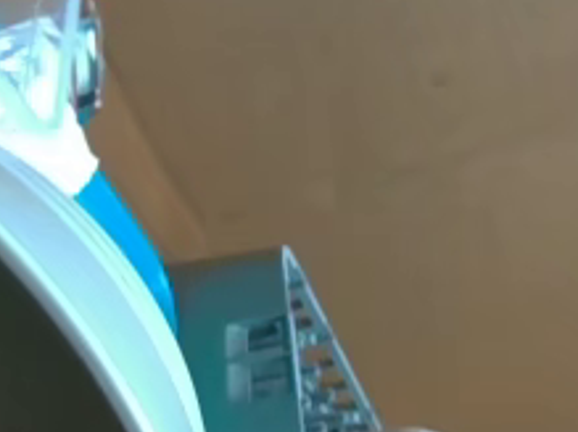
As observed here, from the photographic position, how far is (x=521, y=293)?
0.95 metres

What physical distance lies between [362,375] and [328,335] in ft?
0.94

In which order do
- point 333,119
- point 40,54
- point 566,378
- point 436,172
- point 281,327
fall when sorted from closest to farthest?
point 40,54 < point 281,327 < point 333,119 < point 436,172 < point 566,378

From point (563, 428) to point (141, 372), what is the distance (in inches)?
46.93

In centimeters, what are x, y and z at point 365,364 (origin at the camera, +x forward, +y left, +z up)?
(103.5, -8.9, -17.8)

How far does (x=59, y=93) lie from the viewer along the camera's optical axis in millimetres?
312

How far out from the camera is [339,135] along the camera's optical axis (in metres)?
0.76

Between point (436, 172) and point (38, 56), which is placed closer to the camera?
point (38, 56)

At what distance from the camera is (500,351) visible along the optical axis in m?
1.03

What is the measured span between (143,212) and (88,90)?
0.851 feet

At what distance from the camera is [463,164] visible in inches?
31.65

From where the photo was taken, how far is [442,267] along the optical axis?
2.983 feet

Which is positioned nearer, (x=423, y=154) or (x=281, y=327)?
(x=281, y=327)

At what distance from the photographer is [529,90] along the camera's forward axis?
0.75m

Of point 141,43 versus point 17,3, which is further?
point 141,43

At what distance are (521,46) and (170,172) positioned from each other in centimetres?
31.7

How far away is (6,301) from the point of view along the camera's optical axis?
108 mm

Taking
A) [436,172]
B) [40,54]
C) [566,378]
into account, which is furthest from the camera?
[566,378]

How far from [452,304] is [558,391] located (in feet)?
0.83

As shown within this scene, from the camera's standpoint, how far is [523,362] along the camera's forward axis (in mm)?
1058

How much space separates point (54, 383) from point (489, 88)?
67.3 cm

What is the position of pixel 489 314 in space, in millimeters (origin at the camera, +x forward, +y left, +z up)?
(979, -221, -111)

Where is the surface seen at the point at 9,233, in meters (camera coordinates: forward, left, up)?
(0.072, 0.024, -0.001)
